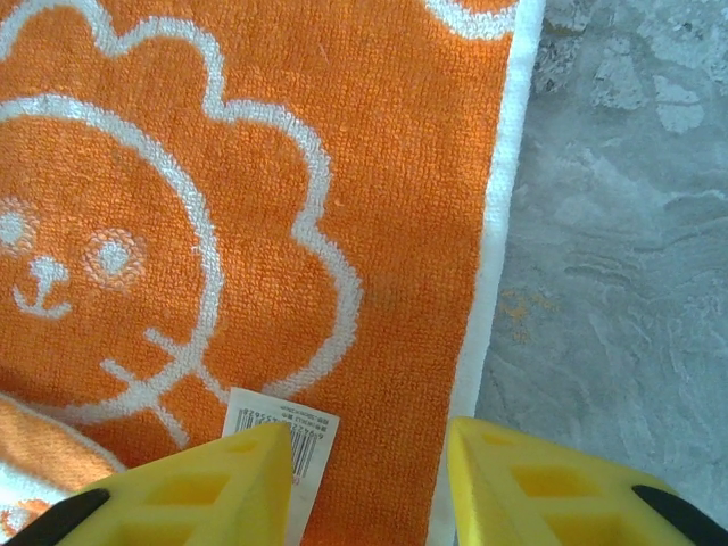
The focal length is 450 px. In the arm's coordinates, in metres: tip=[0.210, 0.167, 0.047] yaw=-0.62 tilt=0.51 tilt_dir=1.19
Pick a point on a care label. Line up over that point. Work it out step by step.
Care label: at (307, 432)
Where the gripper would land: (383, 409)
Offset right in the picture: about -0.021 m
Offset up in the picture: about -0.007 m
Picture right, in the arm's axes = (cos(yaw), sin(yaw)) = (cos(-0.62), sin(-0.62)) = (0.814, -0.581)
Picture up, in the arm's axes = (-sin(yaw), cos(yaw)) = (0.581, 0.814)
Move = offset right * picture right + offset up * picture up = -0.021 * (0.814, -0.581) + (-0.007) * (0.581, 0.814) = (-0.021, 0.007) m
Goal = tip + move = (0.210, 0.167) + (-0.021, 0.007) = (0.189, 0.174) m
Length of the move = sqrt((-0.021)^2 + 0.007^2) = 0.022 m
Lined up before moving (within 0.02 m)? 0.022 >= 0.02, so no
